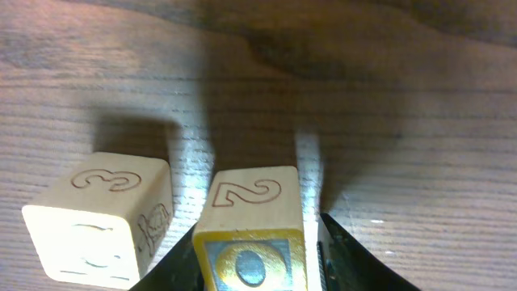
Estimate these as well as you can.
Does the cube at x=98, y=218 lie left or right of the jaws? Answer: Left
